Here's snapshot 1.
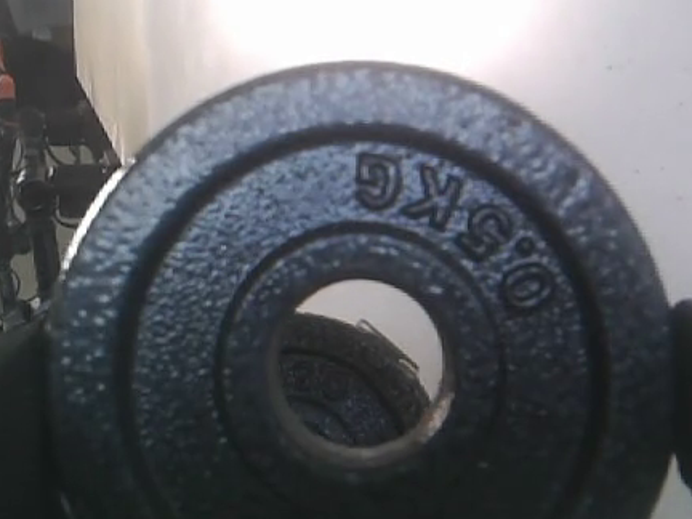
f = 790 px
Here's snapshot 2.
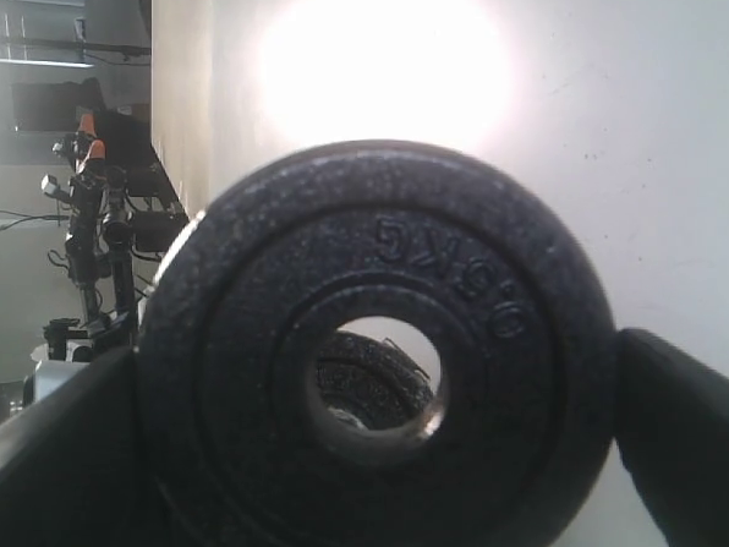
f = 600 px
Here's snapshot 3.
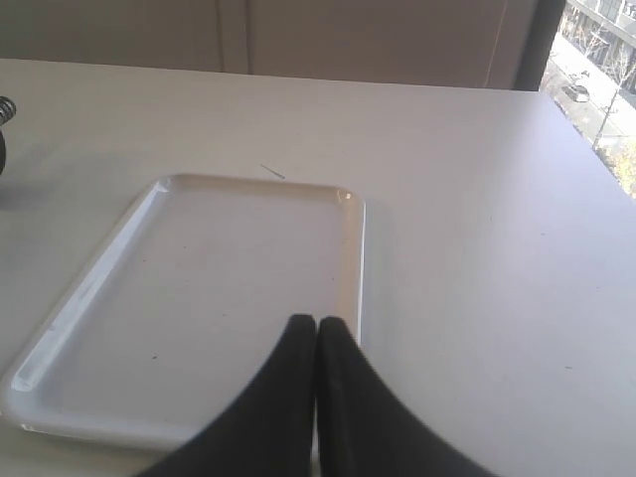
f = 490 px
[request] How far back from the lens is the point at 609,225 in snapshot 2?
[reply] Estimated at 22.3 centimeters.
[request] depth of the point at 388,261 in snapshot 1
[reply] 9.3 centimeters, roughly.
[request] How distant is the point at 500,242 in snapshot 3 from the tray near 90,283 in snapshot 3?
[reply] That's roughly 32.9 centimeters.
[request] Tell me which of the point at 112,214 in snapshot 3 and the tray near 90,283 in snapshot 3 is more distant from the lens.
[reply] The point at 112,214 in snapshot 3, by depth.
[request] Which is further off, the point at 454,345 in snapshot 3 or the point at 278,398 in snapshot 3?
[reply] My answer is the point at 454,345 in snapshot 3.
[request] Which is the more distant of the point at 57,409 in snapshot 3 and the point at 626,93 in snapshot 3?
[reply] It would be the point at 626,93 in snapshot 3.
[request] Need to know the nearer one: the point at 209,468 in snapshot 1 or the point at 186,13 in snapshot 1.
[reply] The point at 209,468 in snapshot 1 is closer.
